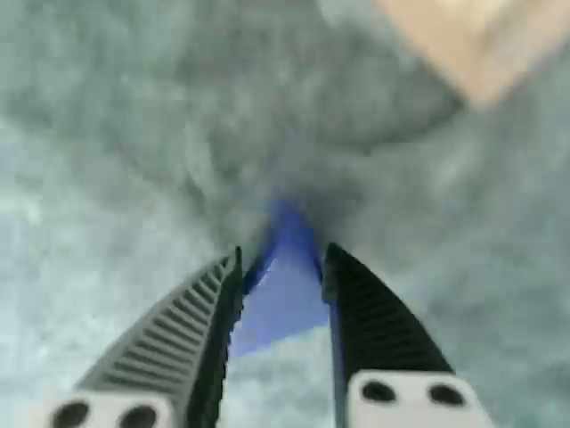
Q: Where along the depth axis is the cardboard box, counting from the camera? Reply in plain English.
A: About 9.4cm from the camera.
